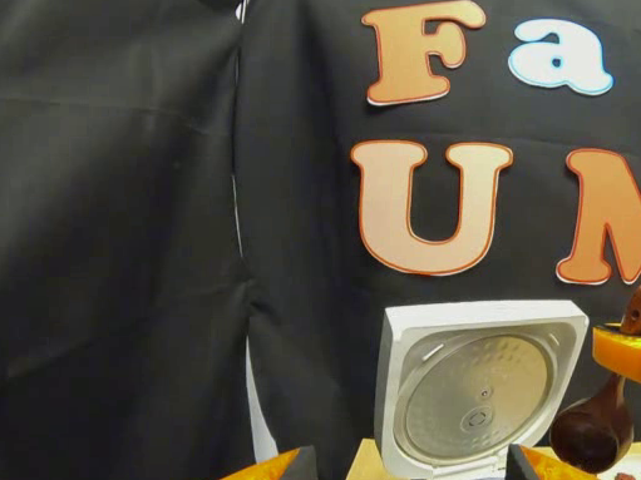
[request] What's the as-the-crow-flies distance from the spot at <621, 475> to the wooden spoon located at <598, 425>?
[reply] 460 millimetres
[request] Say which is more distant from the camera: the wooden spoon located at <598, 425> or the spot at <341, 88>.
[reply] The spot at <341, 88>
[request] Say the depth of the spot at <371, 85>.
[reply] 841 millimetres
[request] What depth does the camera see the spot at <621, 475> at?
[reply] 432 millimetres
